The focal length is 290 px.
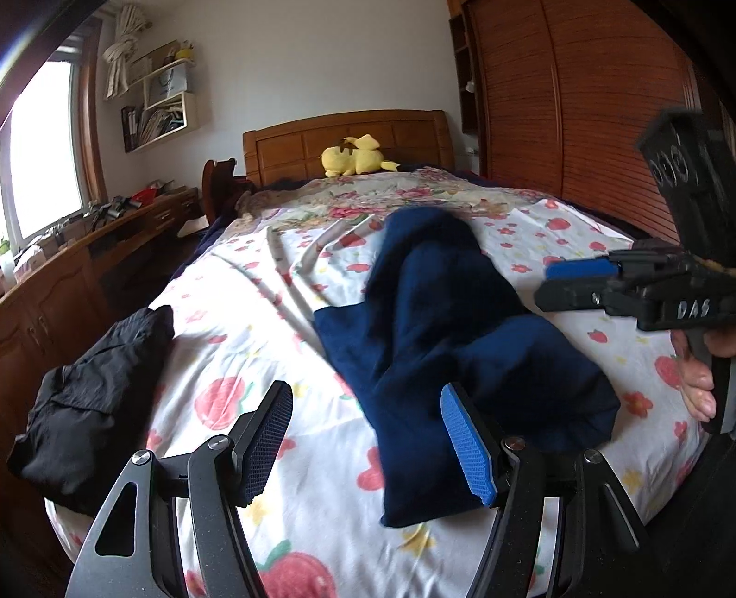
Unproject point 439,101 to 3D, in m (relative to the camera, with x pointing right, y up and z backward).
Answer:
(0.537, 1.501, -1.788)

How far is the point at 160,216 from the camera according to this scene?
1.342 meters

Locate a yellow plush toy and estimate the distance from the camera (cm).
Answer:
[354,158], 175.8 cm

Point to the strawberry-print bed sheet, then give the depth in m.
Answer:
(257,349), 0.366 m

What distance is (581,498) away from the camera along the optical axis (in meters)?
0.045

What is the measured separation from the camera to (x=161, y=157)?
153.0cm

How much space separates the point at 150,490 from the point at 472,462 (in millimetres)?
94

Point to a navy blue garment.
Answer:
[442,331]

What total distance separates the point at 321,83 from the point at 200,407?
2.076 metres

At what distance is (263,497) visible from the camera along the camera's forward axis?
185 millimetres

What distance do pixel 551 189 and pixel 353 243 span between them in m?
1.158

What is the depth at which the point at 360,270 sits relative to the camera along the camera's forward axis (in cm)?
57.6

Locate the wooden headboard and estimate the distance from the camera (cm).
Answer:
(345, 133), 179.7 cm

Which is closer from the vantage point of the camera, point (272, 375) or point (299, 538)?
point (299, 538)

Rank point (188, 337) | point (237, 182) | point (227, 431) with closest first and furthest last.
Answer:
point (227, 431), point (188, 337), point (237, 182)

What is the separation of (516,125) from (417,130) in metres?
0.802

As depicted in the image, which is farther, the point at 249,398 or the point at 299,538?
the point at 249,398

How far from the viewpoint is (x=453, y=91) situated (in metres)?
1.757

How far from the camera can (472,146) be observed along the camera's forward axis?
2003 mm

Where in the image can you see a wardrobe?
(577,100)

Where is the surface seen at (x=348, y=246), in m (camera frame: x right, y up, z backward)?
(-0.049, 0.129, -0.709)

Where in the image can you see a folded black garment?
(91, 396)

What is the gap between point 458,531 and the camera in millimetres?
148
